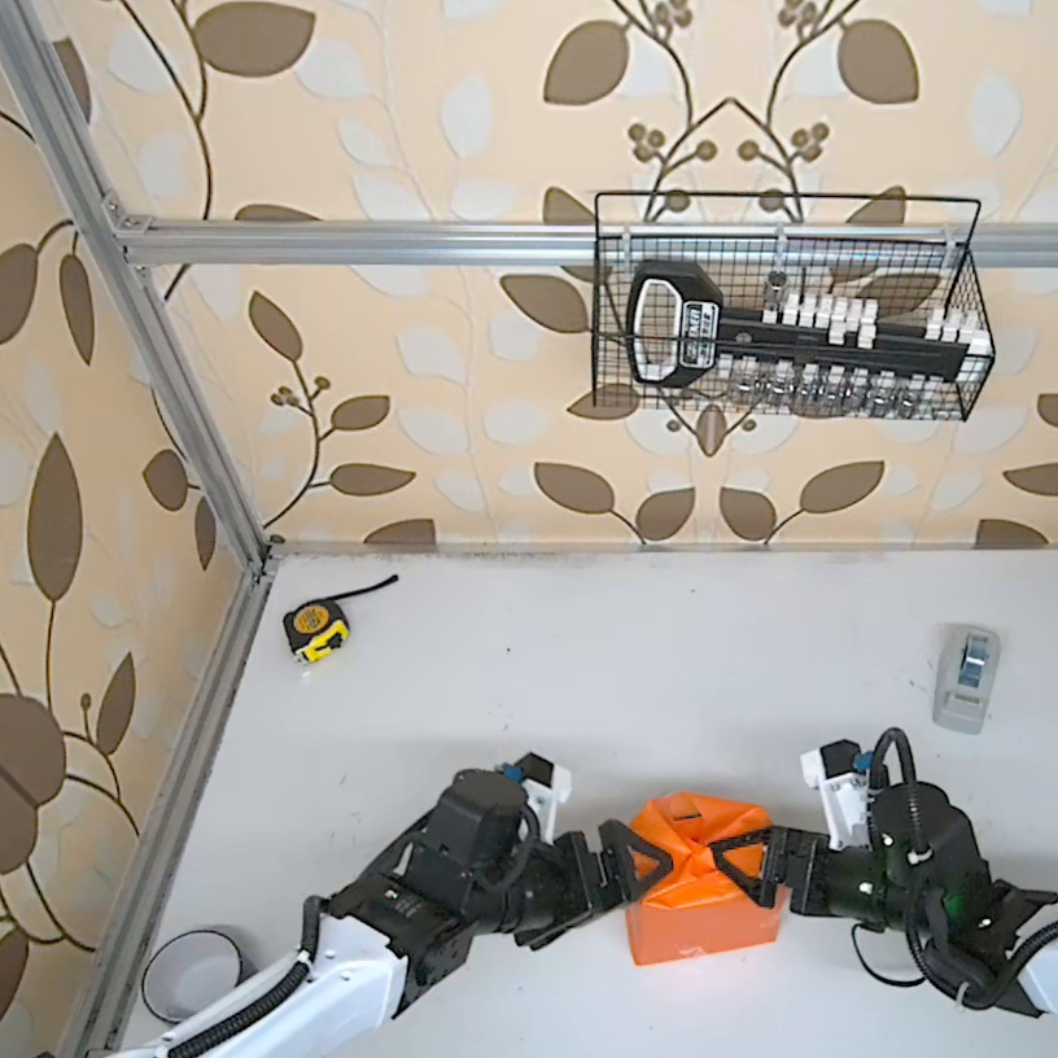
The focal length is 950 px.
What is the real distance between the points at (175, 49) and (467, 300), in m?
0.317
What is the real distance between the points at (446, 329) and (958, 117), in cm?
54.1
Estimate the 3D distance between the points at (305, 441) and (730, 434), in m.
0.507
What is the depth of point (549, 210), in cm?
92.3
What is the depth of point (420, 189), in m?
0.910
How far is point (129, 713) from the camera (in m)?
1.008
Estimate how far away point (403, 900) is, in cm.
62.7
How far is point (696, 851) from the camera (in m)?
0.816
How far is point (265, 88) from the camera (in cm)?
83.6
